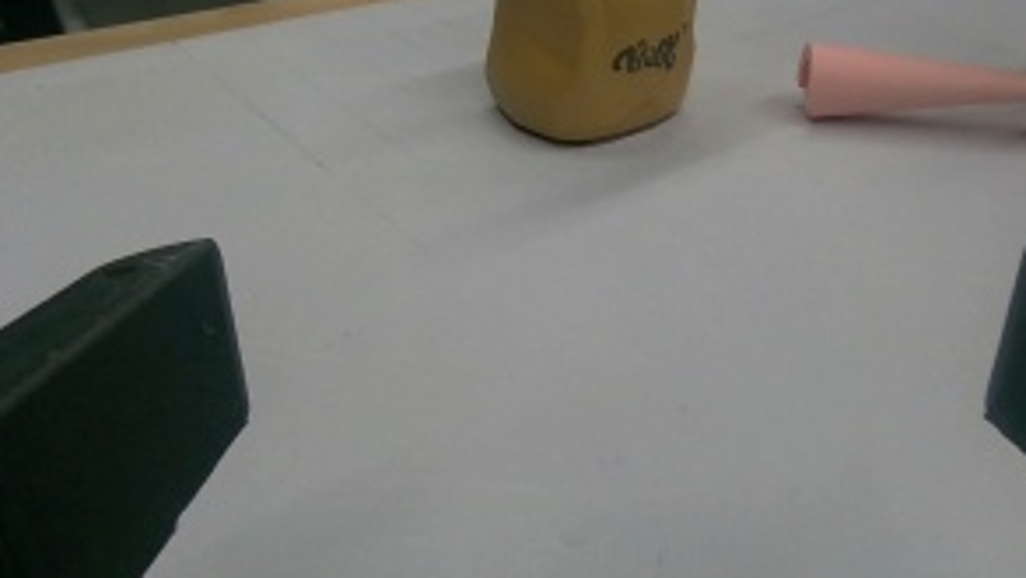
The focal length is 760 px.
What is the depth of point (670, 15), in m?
0.280
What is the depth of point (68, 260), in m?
0.221
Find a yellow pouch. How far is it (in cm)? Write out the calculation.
Pixel: (590, 54)
Edges: (499, 7), (691, 25)
Span in pixels = sqrt((691 - 499)^2 + (25 - 7)^2) = 193 px
Real span ≈ 7.3 cm
Distance = focal length * real span / span in pixels = 760 * 7.3 / 193 = 28.7 cm
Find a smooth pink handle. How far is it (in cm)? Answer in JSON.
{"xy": [859, 78], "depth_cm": 30.5}
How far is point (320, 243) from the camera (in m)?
0.235
